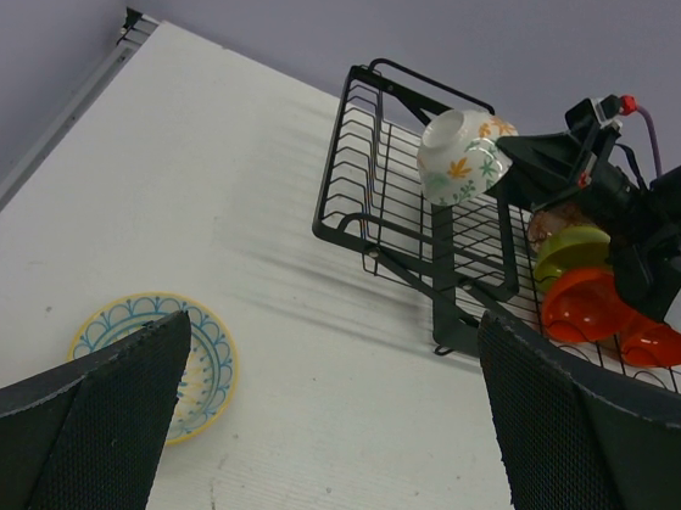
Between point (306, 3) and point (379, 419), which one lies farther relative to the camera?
point (306, 3)

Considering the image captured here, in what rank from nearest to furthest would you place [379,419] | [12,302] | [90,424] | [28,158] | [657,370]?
[90,424]
[12,302]
[379,419]
[28,158]
[657,370]

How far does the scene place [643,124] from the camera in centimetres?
69.2

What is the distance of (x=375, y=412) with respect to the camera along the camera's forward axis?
0.462 m

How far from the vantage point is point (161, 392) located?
0.130 m

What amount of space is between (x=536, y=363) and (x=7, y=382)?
40.6cm

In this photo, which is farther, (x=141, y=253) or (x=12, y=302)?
(x=141, y=253)

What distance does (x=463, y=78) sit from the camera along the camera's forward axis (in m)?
0.676

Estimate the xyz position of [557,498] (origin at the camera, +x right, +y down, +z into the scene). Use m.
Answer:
(0.042, 0.048, 0.090)

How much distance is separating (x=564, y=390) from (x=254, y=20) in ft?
2.246

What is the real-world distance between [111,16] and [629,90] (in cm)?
71.5

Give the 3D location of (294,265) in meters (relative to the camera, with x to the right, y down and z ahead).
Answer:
(-0.050, 0.012, 0.526)

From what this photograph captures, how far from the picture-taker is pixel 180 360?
145mm

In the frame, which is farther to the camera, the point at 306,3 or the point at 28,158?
the point at 306,3

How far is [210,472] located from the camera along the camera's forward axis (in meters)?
0.379

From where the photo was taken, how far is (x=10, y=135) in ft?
1.609

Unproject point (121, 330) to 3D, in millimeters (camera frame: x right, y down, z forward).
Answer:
(-177, 61, 385)

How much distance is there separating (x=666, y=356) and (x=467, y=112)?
0.430m

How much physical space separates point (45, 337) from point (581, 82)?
70.9 cm

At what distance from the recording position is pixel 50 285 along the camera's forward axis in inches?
16.54

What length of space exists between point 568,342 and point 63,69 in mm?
697

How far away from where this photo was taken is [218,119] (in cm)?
61.2

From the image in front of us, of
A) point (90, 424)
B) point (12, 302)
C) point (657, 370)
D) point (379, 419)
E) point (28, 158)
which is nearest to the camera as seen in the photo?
point (90, 424)
